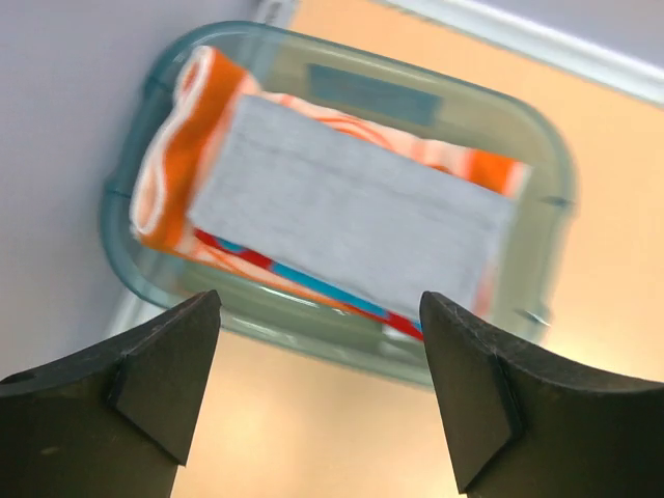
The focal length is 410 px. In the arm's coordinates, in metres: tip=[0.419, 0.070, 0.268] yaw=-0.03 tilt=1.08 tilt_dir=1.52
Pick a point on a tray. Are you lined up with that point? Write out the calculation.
Tray: at (542, 197)
Spot straight below the gripper: (319, 319)
Error right in the picture: about 0.196 m
Error up in the picture: about 0.104 m
Picture right, in the arm's axes = (cos(yaw), sin(yaw)) = (cos(-0.03), sin(-0.03)) = (1.000, -0.030)
Picture up, in the arm's axes = (-sin(yaw), cos(yaw)) = (0.030, 1.000)
Move = error right * picture right + error up * picture up = 0.196 * (1.000, -0.030) + 0.104 * (0.030, 1.000) = (0.199, 0.098) m
New position = tip + move = (0.419, 0.070) + (0.199, 0.098) = (0.618, 0.168) m
Length of the move = sqrt(0.199^2 + 0.098^2) = 0.222 m
Lined up (within 0.02 m)? 0.222 >= 0.02, so no
